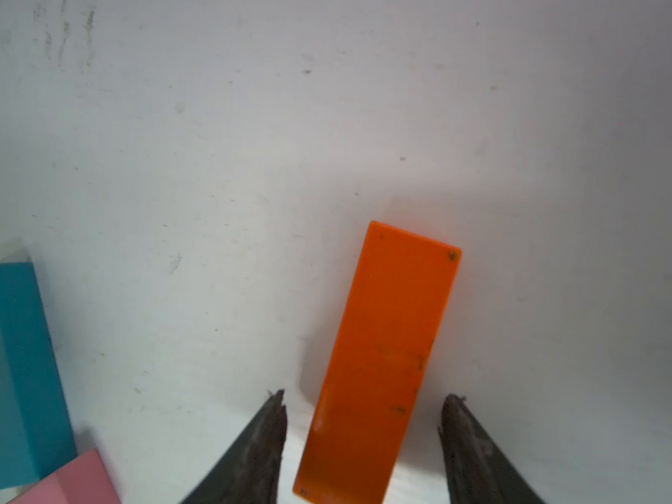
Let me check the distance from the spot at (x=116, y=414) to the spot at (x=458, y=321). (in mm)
141
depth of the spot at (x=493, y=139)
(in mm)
84
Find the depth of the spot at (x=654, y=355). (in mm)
75
